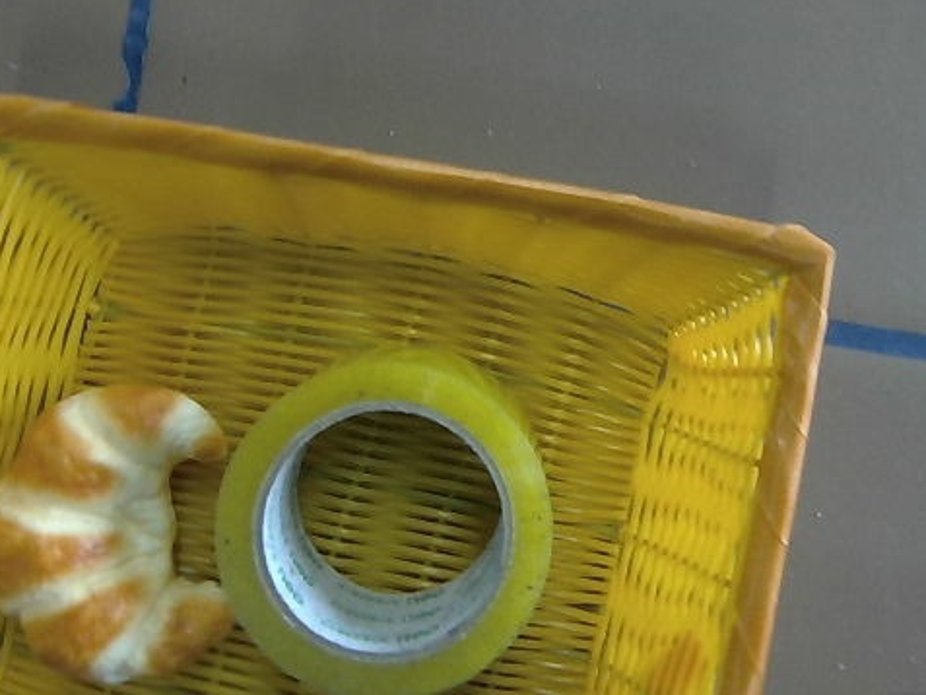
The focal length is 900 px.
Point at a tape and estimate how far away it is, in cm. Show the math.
Position in the image: (348, 637)
Opposite edges: (218, 521), (552, 521)
Size in pixels = 552 − 218 = 334 px
Actual size ≈ 10.5 cm
Depth = focal length × actual size / size in pixels = 900 × 10.5 / 334 = 28.3 cm
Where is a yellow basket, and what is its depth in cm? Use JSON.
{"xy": [90, 249], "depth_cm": 32.7}
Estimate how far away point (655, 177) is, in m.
0.348
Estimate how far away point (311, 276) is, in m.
0.336
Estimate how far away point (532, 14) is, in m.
0.351
